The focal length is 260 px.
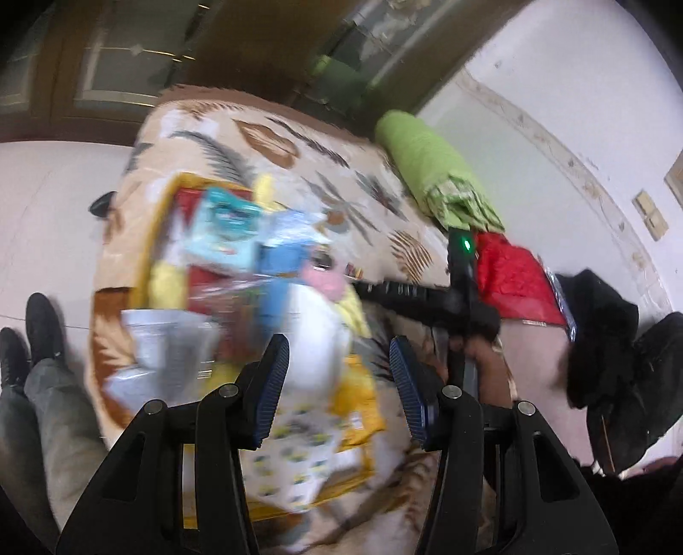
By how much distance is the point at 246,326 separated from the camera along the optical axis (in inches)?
6.12

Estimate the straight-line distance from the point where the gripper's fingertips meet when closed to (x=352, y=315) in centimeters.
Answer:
11.8

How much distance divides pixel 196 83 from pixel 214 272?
977 mm

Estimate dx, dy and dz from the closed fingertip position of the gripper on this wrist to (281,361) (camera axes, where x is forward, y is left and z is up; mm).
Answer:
(-25, 24, 0)

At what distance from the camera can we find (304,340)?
0.167 meters

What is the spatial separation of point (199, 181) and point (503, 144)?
1088 mm

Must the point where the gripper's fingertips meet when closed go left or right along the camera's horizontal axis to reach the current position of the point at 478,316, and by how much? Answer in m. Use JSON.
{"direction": "right", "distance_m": 0.128}

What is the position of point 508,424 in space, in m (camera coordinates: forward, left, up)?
(0.063, -0.055, -0.047)

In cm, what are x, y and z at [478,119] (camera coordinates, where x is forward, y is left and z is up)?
(87.9, -61.6, 70.3)

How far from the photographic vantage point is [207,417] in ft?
0.205

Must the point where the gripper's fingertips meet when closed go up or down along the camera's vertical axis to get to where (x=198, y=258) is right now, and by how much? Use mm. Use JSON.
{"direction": "up", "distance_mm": 49}

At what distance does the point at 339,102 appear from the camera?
0.949 m

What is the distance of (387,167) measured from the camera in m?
0.708

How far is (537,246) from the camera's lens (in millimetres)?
728

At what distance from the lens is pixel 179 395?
128 mm

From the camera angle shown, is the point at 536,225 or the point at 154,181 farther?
the point at 536,225

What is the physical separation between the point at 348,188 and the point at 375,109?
2.563 ft

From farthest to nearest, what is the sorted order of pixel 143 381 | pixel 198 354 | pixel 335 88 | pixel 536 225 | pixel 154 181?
pixel 335 88 → pixel 536 225 → pixel 154 181 → pixel 198 354 → pixel 143 381

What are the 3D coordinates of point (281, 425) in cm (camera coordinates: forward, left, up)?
(13.5, 3.3, -8.5)

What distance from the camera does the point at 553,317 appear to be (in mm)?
483

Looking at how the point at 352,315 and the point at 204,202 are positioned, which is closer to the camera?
the point at 204,202

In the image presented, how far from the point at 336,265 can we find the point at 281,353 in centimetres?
13.4

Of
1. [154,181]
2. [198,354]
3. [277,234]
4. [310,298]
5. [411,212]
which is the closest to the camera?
[198,354]

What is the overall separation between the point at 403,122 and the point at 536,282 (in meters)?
0.634

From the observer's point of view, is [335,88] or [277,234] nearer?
[277,234]

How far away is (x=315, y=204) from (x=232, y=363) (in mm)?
303

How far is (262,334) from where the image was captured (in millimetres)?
157
